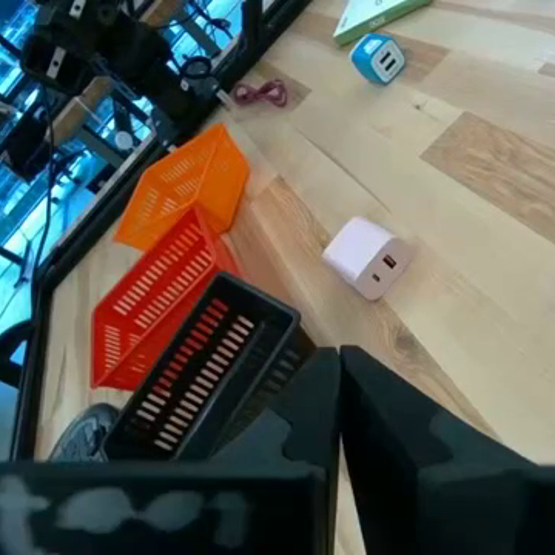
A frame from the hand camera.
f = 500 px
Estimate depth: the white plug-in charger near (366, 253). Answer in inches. 12.3 inches
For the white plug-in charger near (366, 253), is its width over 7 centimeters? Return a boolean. false
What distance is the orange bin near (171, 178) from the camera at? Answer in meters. 0.607 meters
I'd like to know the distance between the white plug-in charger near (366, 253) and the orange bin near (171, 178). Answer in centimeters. 36.9 centimeters
